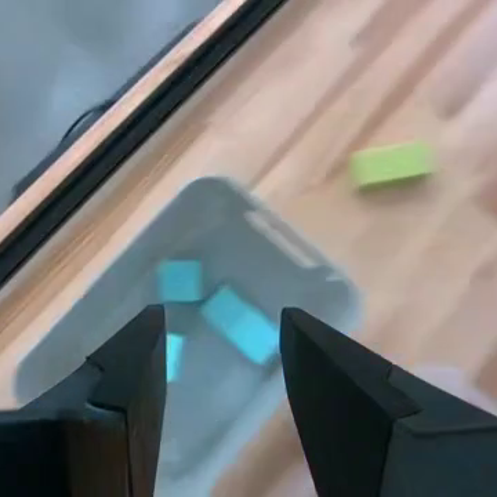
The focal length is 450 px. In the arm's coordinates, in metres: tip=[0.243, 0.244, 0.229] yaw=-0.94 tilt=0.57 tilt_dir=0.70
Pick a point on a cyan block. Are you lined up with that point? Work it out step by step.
Cyan block: at (231, 315)
Where the gripper would land: (224, 346)
Gap right in the picture ≈ 0.005 m
Gap up in the picture ≈ 0.024 m
Picture right, in the arm's axes = (cos(yaw), sin(yaw)) = (cos(-0.94), sin(-0.94)) = (0.590, -0.808)
Picture up, in the arm's axes = (-sin(yaw), cos(yaw)) = (0.808, 0.590)
Move = gap right × picture right + gap up × picture up = 0.005 × (0.590, -0.808) + 0.024 × (0.808, 0.590) = (0.022, 0.010) m
Target = tip + move = (0.243, 0.244) + (0.022, 0.010) = (0.265, 0.254) m
Distance to move = √(0.022² + 0.010²) = 0.024 m
Lined up (within 0.02 m)? 0.024 ≥ 0.02, so no
